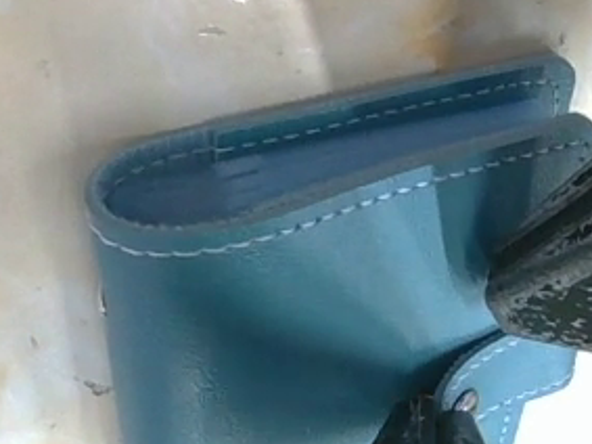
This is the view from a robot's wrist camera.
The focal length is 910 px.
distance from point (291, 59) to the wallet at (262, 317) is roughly 4 centimeters
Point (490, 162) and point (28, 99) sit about 6 centimeters from each other.
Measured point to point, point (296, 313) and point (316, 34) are 4 centimeters apart.
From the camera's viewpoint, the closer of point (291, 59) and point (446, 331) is point (291, 59).
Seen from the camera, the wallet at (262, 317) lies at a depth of 13 centimeters.
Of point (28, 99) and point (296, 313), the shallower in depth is point (28, 99).
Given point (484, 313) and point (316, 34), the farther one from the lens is point (484, 313).
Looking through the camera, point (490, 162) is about 13 centimeters away.
